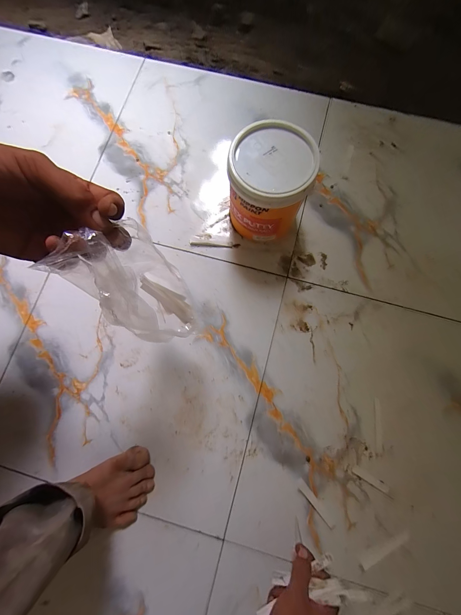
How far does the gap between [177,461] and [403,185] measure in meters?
0.780

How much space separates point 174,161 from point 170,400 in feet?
1.791

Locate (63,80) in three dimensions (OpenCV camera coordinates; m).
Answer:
(-0.433, -0.587, 0.663)

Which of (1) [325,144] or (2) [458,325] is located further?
(1) [325,144]

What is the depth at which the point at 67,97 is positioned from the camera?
64.7 cm

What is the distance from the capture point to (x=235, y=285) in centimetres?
55.1

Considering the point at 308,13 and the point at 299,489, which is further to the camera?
the point at 308,13

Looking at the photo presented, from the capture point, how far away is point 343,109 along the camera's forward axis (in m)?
0.651

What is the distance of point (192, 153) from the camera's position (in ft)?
2.030

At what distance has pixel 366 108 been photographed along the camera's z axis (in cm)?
65.2

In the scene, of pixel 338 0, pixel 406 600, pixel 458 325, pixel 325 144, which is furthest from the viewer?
pixel 338 0

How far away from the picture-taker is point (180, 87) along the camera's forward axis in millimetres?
669

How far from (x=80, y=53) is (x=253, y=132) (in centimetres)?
59.7

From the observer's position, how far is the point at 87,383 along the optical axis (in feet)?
1.659

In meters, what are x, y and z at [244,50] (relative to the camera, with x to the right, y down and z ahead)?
(0.040, -0.771, 0.769)

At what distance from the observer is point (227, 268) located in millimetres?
558

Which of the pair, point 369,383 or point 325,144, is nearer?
point 369,383

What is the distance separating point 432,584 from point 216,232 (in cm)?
74.5

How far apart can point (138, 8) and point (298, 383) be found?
1100 mm

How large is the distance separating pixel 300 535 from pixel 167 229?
647 mm

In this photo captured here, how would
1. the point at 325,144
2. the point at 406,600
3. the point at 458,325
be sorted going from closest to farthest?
the point at 406,600, the point at 458,325, the point at 325,144

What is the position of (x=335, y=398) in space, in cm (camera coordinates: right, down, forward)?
(20.5, 17.7, 50.0)

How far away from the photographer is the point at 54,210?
0.649 feet
